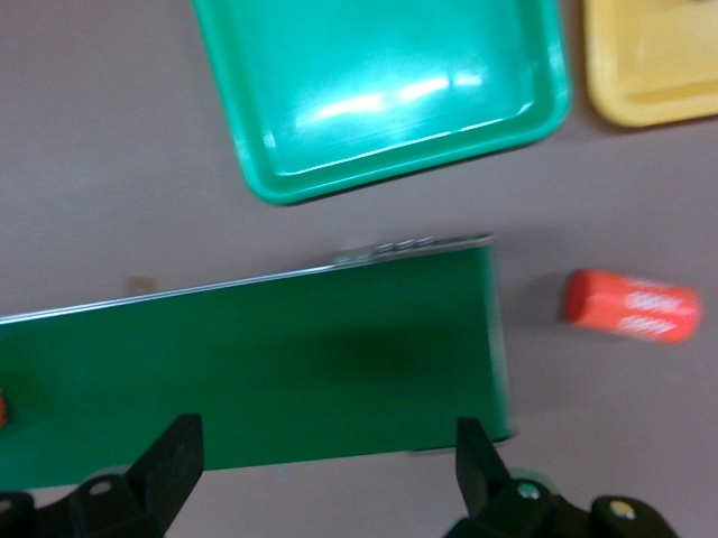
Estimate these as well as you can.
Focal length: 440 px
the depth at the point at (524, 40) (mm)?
326 millimeters

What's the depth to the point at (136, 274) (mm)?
397 millimeters

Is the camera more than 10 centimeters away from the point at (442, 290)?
yes

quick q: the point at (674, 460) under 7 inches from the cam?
no

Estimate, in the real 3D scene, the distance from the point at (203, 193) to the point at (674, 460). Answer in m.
0.486 meters

